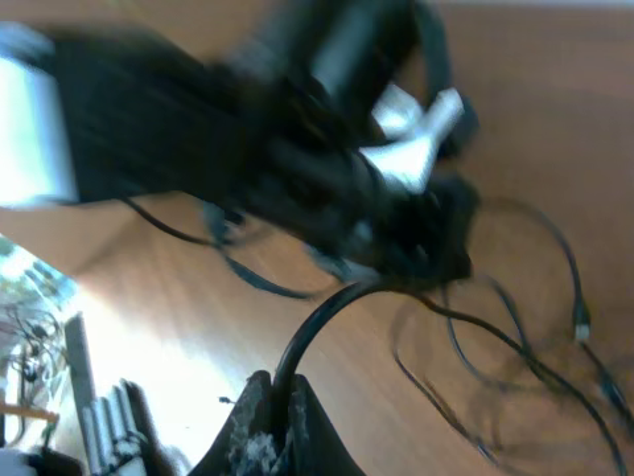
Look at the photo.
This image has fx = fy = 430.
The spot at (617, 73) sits 47 cm from the camera.
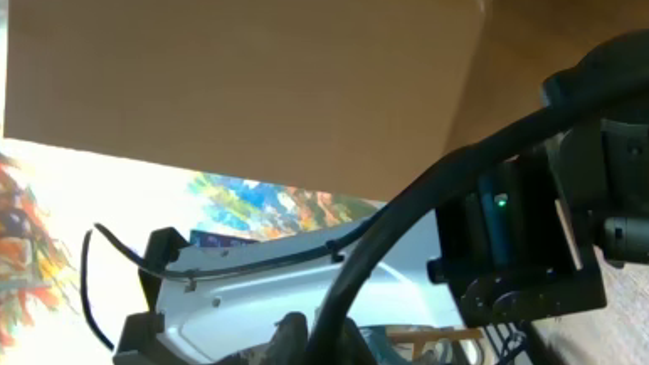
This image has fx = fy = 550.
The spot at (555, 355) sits 60 cm from the camera.
